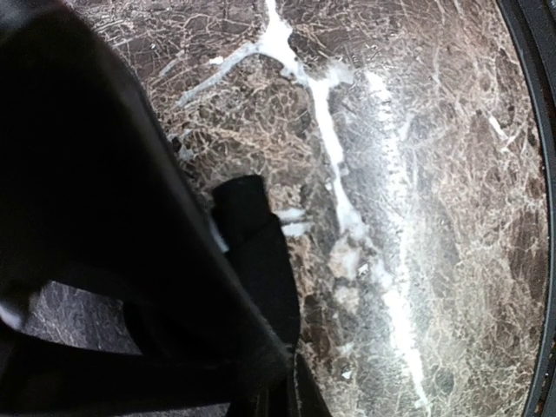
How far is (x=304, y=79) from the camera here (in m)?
0.100

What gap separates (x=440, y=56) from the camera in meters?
0.096

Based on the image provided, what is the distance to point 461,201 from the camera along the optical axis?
96 mm

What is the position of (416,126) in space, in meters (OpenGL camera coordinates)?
(0.053, 0.030, -0.097)

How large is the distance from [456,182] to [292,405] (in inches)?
3.65

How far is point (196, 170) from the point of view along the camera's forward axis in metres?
0.103

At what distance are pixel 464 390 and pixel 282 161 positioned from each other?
0.411ft

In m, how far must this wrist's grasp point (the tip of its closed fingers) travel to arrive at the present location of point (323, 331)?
0.021

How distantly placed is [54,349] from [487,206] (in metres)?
0.138

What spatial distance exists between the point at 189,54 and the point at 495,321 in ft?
0.543

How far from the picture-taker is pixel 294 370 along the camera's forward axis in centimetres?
8.0

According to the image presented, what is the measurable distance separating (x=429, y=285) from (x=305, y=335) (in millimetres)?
49

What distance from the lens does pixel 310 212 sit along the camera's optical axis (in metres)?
0.100

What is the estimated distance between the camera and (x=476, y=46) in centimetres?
9.4

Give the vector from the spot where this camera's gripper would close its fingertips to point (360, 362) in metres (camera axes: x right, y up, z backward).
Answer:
(0.031, -0.003, -0.006)

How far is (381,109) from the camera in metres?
0.098

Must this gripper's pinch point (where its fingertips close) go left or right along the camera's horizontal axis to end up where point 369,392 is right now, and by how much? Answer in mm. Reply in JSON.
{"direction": "right", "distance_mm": 37}

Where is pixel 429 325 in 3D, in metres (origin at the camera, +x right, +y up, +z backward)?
(0.060, -0.044, -0.097)

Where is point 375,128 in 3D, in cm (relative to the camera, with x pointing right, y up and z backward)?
(3.7, 2.9, -9.8)

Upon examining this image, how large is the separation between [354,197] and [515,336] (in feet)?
0.331

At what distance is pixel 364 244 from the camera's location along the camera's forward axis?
0.099m

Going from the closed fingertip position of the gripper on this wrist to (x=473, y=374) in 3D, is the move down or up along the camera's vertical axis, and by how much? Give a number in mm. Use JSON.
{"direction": "down", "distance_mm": 17}
